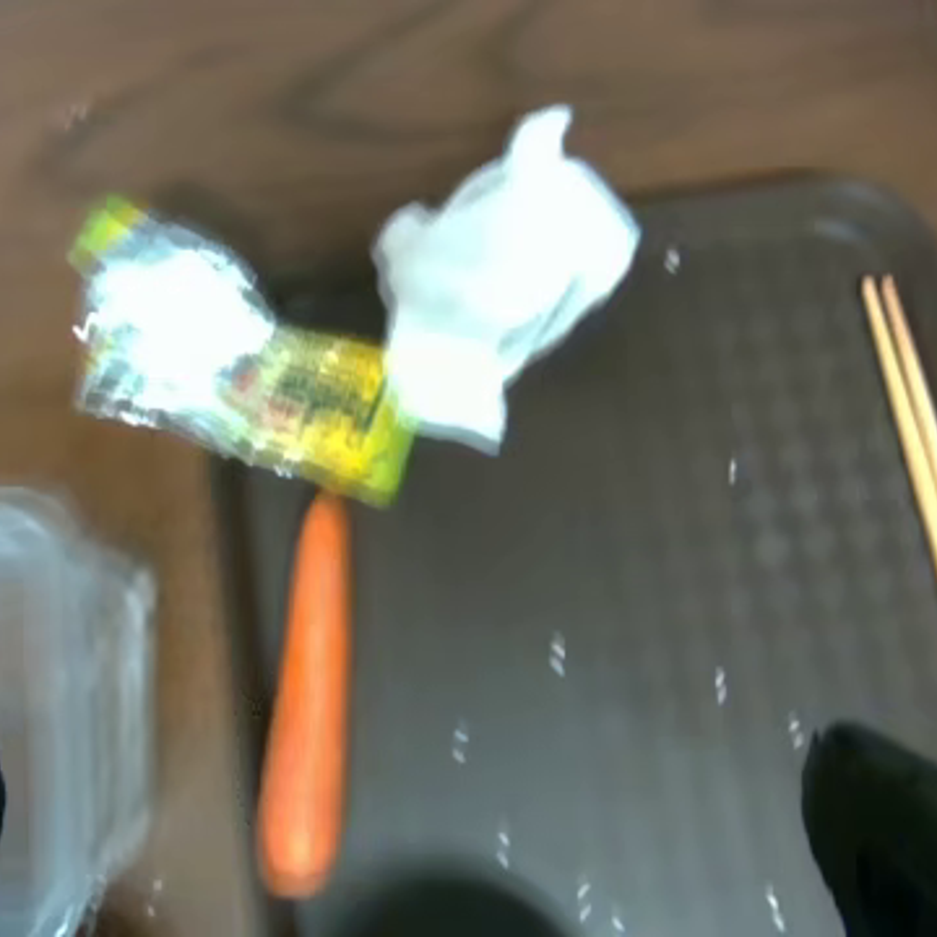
Please say if the carrot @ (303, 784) is on the left or right of the tool.
(a) left
(b) right
Answer:
(a)
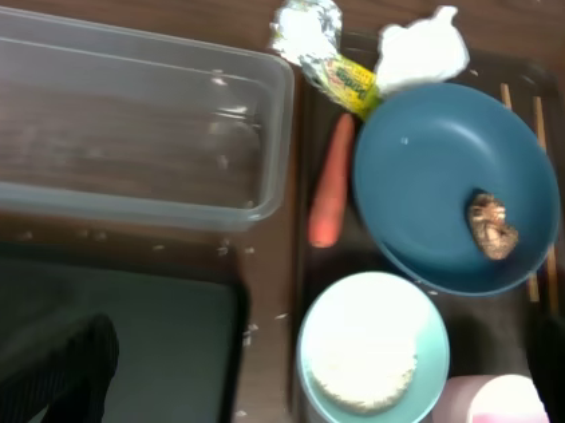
Please say if the white tissue is on the left or right of the tool.
(a) left
(b) right
Answer:
(b)
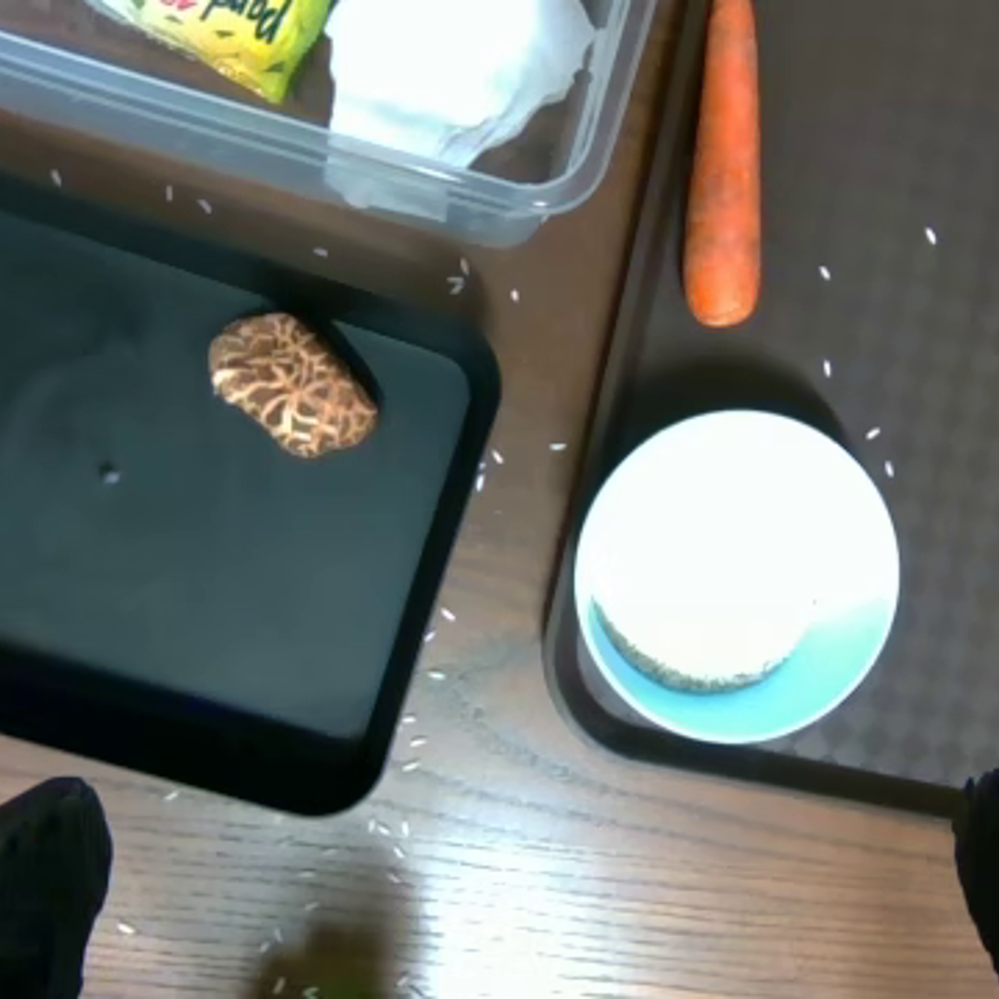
Please say if the pale bluish-white bowl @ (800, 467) is on the left or right of the tool.
(a) left
(b) right
Answer:
(b)
